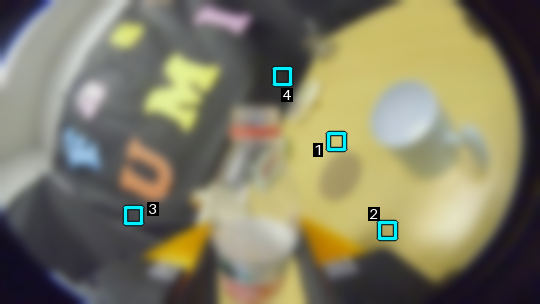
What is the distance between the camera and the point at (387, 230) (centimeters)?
around 17.3 cm
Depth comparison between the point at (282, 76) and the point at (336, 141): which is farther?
the point at (282, 76)
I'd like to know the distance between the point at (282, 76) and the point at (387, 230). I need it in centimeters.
around 79.8 cm
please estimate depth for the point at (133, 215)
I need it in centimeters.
around 76.3 cm
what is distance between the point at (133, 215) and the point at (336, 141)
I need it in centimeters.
around 107.5 cm
